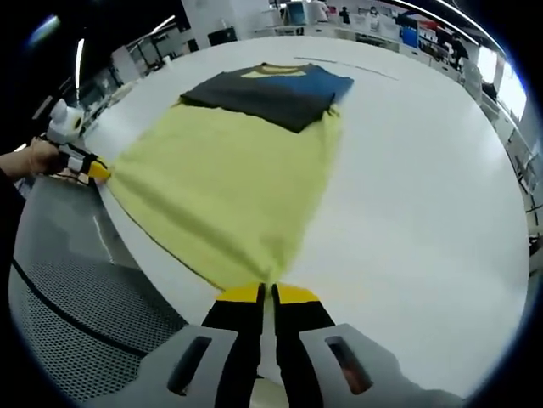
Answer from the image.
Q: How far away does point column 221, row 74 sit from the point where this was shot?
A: approx. 0.370 meters
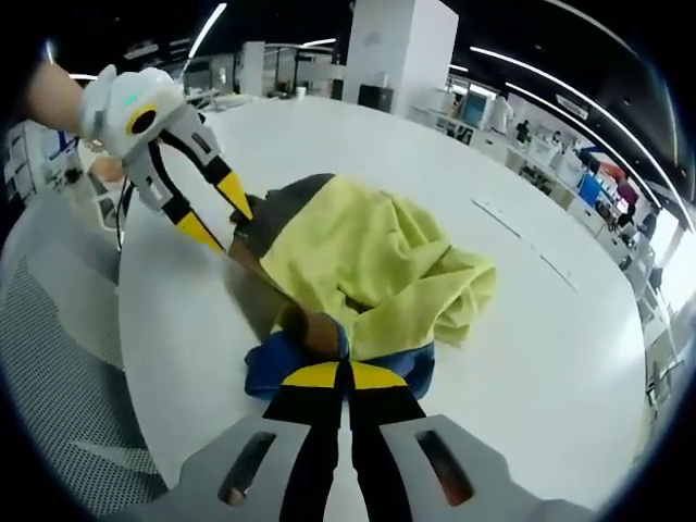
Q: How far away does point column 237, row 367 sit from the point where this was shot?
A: approx. 0.147 meters
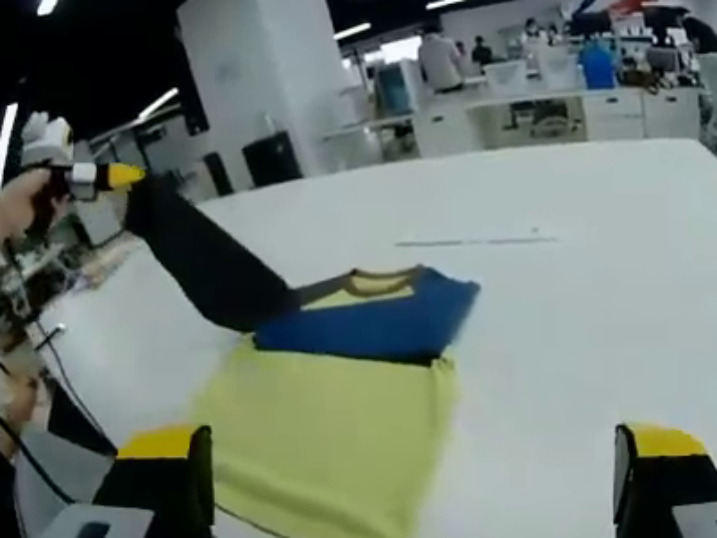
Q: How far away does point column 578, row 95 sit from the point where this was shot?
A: approx. 1.833 meters
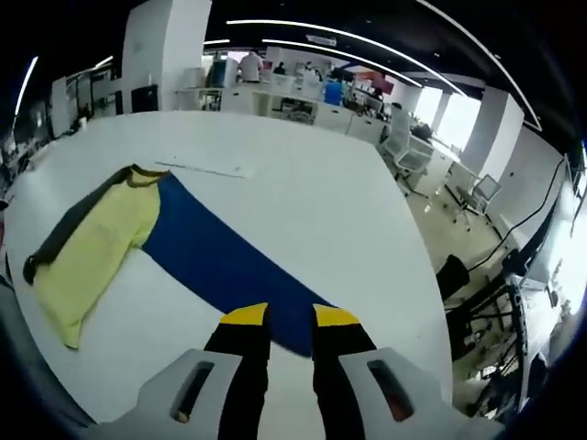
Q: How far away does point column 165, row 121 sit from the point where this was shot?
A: approx. 0.727 meters
